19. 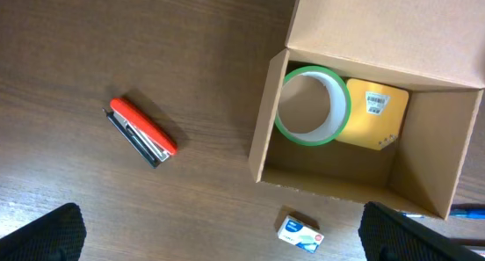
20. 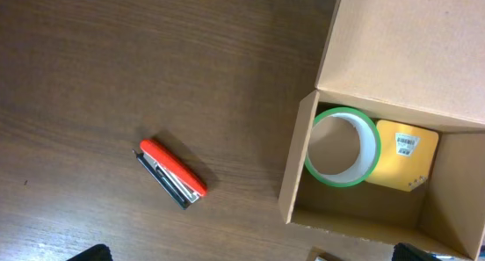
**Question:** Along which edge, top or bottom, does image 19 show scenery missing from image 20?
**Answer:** Bottom

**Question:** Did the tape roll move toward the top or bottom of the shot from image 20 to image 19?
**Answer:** Top

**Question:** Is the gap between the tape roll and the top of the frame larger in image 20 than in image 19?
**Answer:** Yes

